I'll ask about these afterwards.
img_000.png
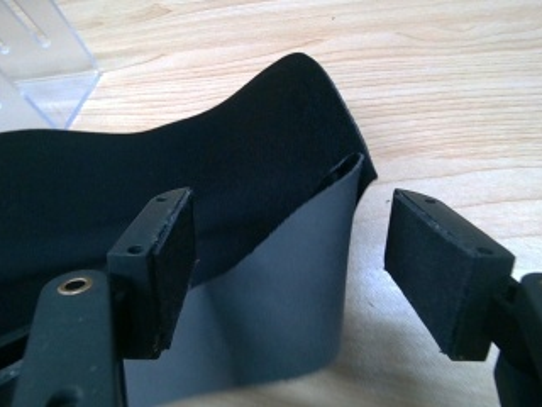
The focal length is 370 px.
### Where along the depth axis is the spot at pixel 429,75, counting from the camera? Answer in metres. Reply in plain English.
The estimated depth of the spot at pixel 429,75 from the camera is 0.192 m.

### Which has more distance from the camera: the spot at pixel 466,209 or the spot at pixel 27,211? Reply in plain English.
Given the spot at pixel 27,211 and the spot at pixel 466,209, the farther one from the lens is the spot at pixel 27,211.

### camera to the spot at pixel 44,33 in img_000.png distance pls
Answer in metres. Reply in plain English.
The estimated depth of the spot at pixel 44,33 in img_000.png from the camera is 0.245 m.

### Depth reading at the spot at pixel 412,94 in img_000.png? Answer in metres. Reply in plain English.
The distance from the camera to the spot at pixel 412,94 in img_000.png is 0.187 m.

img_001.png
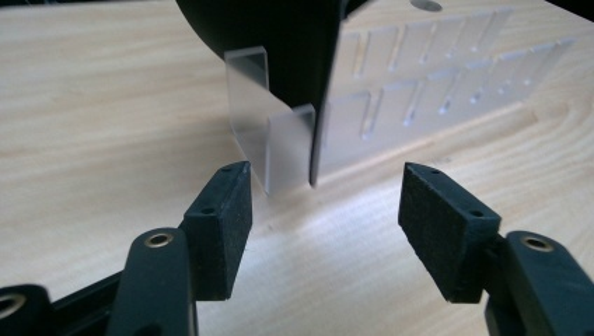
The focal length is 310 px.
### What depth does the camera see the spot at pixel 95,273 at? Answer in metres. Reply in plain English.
The spot at pixel 95,273 sits 0.182 m from the camera.

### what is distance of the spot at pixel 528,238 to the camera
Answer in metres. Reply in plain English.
From the lens, the spot at pixel 528,238 is about 0.065 m away.

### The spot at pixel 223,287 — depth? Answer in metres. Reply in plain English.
The camera sees the spot at pixel 223,287 at a depth of 0.076 m.

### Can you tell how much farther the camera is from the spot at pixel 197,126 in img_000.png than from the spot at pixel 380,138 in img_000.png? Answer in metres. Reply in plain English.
Along the depth axis, the spot at pixel 197,126 in img_000.png lies beyond the spot at pixel 380,138 in img_000.png by 0.028 m.

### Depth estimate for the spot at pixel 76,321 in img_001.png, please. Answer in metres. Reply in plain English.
Measured from the camera, the spot at pixel 76,321 in img_001.png is 0.060 m away.

